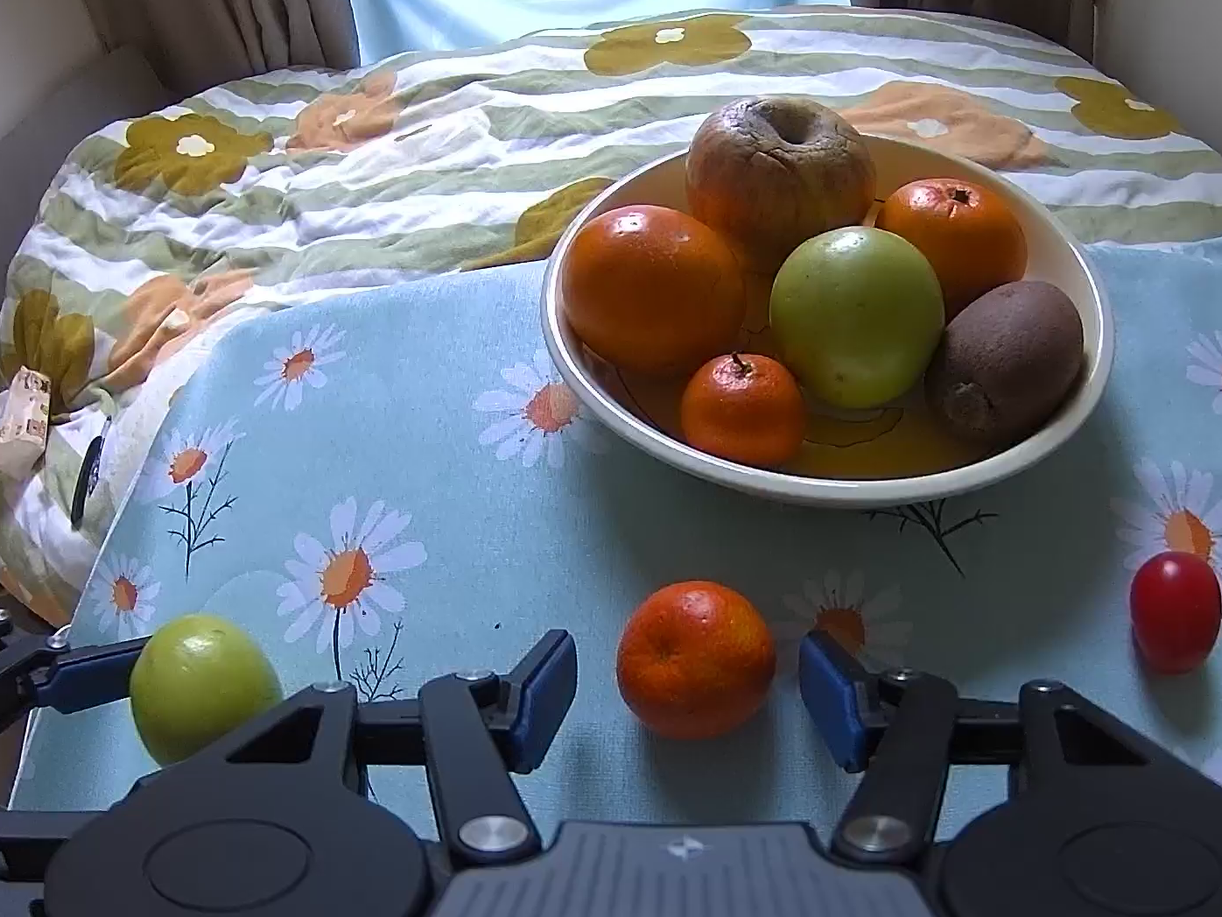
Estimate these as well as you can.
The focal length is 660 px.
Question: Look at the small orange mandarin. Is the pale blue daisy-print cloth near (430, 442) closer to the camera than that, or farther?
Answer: farther

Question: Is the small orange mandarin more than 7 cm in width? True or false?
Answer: false

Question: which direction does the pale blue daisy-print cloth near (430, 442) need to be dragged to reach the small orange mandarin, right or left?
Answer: right

